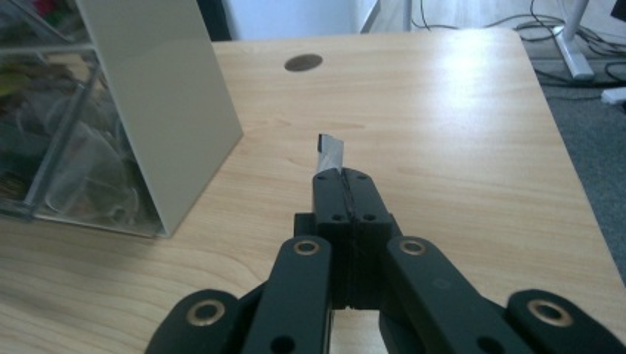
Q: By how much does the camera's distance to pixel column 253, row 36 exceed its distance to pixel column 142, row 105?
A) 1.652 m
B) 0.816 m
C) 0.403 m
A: A)
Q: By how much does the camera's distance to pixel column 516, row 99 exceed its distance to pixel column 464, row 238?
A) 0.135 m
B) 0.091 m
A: B)
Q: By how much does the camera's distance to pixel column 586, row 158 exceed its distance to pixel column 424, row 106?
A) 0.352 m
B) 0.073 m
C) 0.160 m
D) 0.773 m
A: D)
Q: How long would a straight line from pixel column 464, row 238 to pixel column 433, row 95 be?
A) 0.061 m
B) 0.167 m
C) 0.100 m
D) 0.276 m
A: B)
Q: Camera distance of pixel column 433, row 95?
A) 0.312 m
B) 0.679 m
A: A)
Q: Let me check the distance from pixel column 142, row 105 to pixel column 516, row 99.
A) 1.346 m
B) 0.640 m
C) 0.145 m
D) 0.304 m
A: D)
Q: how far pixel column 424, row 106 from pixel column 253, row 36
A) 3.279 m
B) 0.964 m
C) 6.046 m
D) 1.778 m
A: D)
